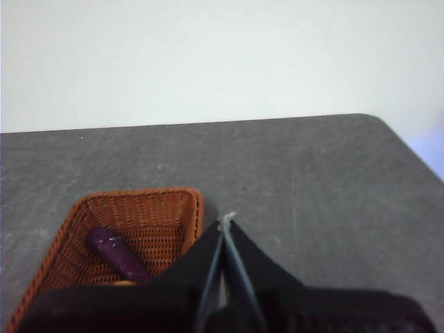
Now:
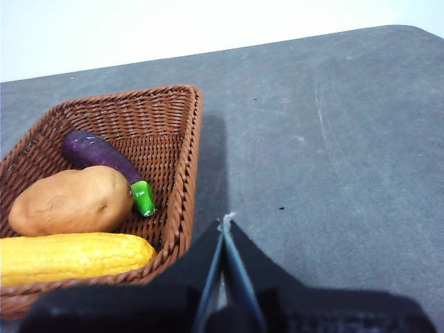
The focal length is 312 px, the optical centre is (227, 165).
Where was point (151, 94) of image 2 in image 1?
[161, 193]
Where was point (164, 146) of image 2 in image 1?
[168, 238]
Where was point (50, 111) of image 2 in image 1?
[77, 204]
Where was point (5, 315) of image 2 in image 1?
out of view
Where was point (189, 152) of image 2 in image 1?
hidden
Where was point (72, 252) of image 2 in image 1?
out of view
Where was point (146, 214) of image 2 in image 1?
hidden
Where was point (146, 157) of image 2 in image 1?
[153, 249]
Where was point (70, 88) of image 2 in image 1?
[81, 151]
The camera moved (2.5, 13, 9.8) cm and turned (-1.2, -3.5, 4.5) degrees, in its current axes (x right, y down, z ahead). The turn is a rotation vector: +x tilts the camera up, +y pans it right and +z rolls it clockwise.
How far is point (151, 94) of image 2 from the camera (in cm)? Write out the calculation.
Match in image 1: (161, 193)
Lens distortion: small
Corrected for the turn = (161, 193) rotated by (1.2, 3.5, -4.5) degrees = (183, 190)
Disparity in y = 190 - 94 = 96 px
Pixels from centre = 190 - 165 = 25 px
Depth = (focal length * move down - pixels from centre * move ahead) / disparity = (312 * 13 - 25 * 9.8) / 96 = (4056 - 245) / 96 = 3811 / 96 = 39.7 cm
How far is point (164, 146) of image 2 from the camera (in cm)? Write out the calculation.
Match in image 1: (168, 238)
Lens distortion: small
Corrected for the turn = (168, 238) rotated by (1.2, 3.5, -4.5) degrees = (193, 234)
Disparity in y = 234 - 146 = 88 px
Pixels from centre = 234 - 165 = 69 px
Depth = (focal length * move down - pixels from centre * move ahead) / disparity = (312 * 13 - 69 * 9.8) / 88 = (4056 - 676.2) / 88 = 3379.8 / 88 = 38.4 cm
